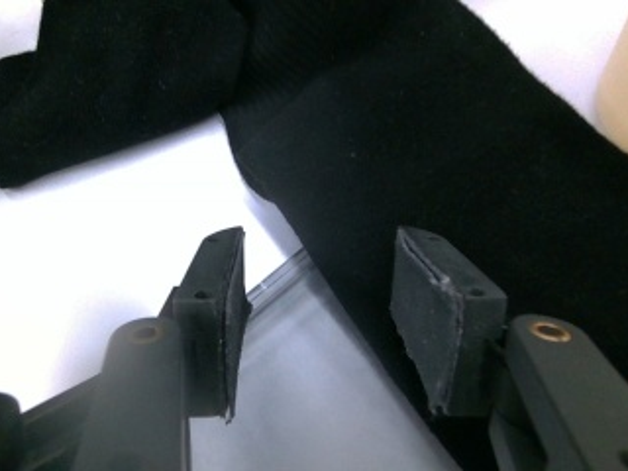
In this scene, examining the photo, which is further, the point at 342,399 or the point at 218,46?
the point at 218,46

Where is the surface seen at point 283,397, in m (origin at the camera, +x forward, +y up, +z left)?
(0.115, -0.044, 0.008)

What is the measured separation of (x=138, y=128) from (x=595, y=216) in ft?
0.494

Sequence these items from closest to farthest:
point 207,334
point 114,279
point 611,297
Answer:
point 207,334 < point 611,297 < point 114,279

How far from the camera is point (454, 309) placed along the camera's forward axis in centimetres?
7.2

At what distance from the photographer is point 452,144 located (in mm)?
104

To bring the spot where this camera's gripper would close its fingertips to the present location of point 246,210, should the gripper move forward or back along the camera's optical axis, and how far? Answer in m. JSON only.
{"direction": "forward", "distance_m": 0.032}

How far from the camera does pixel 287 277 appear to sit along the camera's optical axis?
130mm

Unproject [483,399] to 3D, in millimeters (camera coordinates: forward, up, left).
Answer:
(74, -28, -28)

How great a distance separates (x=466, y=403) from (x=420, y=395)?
0.113 ft

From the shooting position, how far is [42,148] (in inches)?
6.28

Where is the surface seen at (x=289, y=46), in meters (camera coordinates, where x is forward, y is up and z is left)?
(0.145, 0.065, 0.009)

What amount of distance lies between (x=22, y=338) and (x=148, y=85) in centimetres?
10.0

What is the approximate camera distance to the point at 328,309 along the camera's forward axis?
0.407ft

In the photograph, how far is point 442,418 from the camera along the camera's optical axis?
8.7cm

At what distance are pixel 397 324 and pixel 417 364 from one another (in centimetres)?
1.1

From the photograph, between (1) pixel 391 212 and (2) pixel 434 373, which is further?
(1) pixel 391 212

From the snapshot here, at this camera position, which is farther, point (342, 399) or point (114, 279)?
point (114, 279)

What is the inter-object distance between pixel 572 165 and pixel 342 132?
0.061m

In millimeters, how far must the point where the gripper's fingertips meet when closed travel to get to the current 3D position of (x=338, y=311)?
19

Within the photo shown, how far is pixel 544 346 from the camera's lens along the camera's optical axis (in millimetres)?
65

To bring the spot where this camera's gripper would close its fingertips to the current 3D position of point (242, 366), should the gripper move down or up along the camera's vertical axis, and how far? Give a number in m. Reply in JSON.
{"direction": "down", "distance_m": 0.031}

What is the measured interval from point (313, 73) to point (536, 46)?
8.0 cm

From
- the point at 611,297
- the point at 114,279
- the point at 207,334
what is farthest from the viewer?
the point at 114,279

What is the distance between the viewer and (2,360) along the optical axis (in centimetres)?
13.6

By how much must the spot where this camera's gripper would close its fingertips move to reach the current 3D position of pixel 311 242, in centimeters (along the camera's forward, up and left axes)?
(0.1, 0.5, 0.1)

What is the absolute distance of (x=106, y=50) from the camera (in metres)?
0.155
